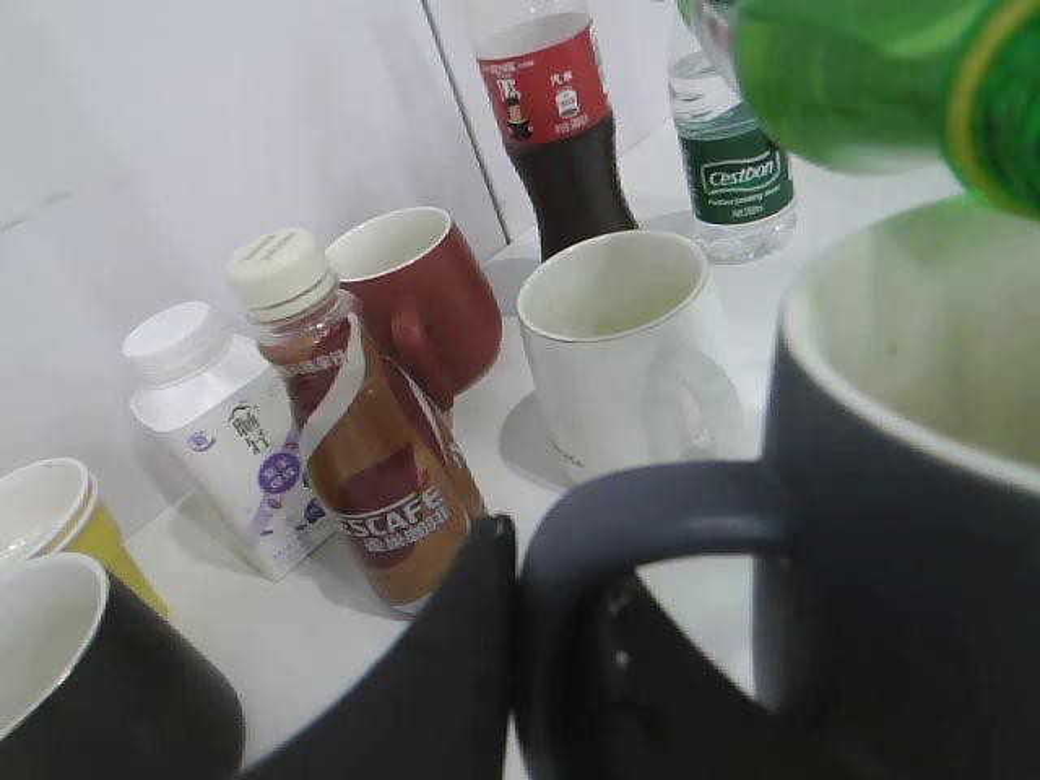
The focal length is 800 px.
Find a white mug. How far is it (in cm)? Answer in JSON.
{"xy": [626, 348], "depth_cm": 29.9}
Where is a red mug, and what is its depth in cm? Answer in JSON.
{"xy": [415, 293], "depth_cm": 40.8}
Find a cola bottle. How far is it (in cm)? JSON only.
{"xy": [561, 132], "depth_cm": 41.1}
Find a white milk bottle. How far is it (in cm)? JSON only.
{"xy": [220, 429], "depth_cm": 33.5}
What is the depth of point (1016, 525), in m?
0.064
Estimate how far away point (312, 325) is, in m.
0.265
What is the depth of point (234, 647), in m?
0.347
